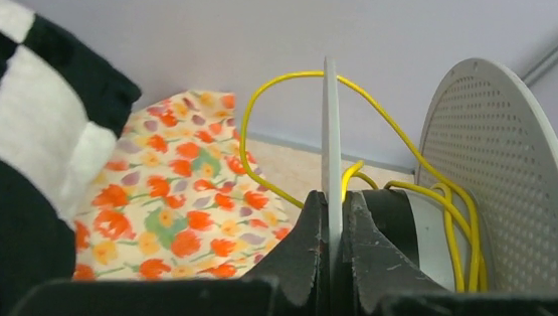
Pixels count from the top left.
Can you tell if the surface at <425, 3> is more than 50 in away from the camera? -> Nope.
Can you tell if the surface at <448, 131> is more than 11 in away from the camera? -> Nope.
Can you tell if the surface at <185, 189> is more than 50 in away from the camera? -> Nope.
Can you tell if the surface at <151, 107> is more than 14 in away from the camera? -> Yep.
